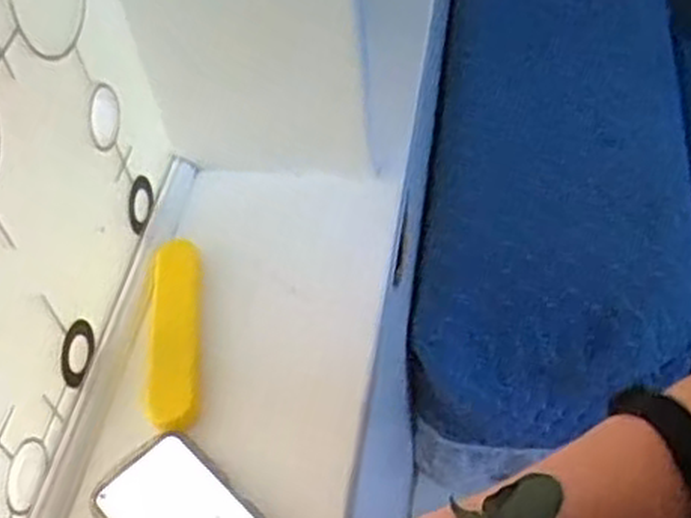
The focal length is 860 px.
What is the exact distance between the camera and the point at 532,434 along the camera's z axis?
127.8 centimetres

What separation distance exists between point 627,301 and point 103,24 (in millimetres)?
763

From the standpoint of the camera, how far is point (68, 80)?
2.015 ft

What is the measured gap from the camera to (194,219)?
0.778m

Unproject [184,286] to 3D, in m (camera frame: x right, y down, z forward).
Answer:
(-0.137, 0.024, 0.730)

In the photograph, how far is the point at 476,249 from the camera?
47.69 inches

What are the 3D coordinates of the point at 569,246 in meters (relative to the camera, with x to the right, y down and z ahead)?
(0.309, -0.018, 1.171)

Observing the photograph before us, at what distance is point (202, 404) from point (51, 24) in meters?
0.293

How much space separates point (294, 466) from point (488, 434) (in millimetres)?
735

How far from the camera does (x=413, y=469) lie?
4.755 feet

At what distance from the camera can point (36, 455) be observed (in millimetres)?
600

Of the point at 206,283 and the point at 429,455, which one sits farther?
the point at 429,455

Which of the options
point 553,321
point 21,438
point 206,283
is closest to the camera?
point 21,438

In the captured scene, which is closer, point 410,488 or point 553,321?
point 553,321

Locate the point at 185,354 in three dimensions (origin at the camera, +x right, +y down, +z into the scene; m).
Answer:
(-0.127, 0.076, 0.684)

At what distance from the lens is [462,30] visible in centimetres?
149.5

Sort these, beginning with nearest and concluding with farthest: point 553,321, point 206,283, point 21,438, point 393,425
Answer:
point 21,438
point 206,283
point 553,321
point 393,425

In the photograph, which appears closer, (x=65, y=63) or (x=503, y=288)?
(x=65, y=63)

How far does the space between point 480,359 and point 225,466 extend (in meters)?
0.596

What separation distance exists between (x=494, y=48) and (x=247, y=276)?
2.992ft

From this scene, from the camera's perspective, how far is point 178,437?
634mm

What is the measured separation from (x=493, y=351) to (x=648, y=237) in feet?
0.864

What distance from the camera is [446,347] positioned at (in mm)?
1151
